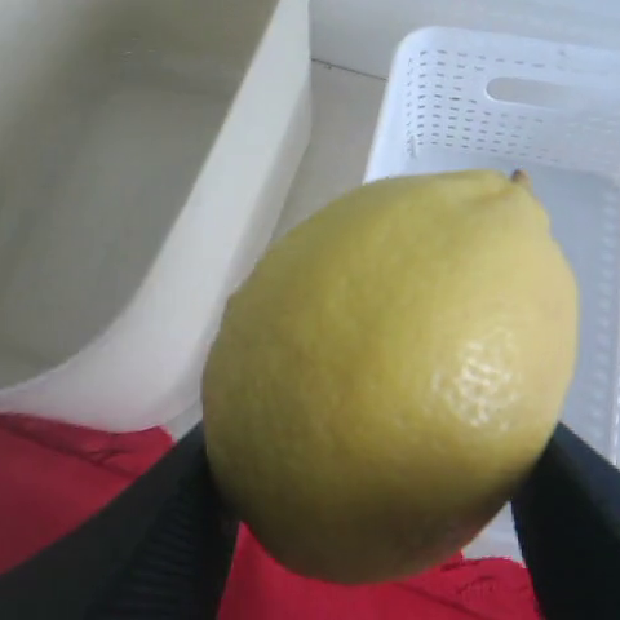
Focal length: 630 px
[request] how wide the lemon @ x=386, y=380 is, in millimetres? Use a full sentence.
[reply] Measured across, the lemon @ x=386, y=380 comes to 65 millimetres.
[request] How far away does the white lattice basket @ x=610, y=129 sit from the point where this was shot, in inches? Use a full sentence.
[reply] Seen from the camera, the white lattice basket @ x=610, y=129 lies at a depth of 12.4 inches.
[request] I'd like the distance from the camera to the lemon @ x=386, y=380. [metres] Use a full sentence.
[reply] The distance between the lens and the lemon @ x=386, y=380 is 0.083 metres.
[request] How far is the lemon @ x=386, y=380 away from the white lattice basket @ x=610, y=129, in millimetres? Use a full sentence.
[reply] As the crow flies, the lemon @ x=386, y=380 to the white lattice basket @ x=610, y=129 is 273 millimetres.
